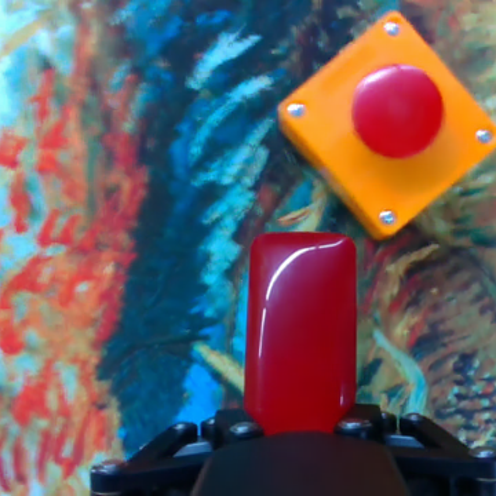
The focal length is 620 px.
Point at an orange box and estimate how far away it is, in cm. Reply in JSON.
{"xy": [387, 186], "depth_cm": 28.5}
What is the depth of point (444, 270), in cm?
34.8
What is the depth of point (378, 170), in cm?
28.5
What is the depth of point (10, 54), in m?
0.35
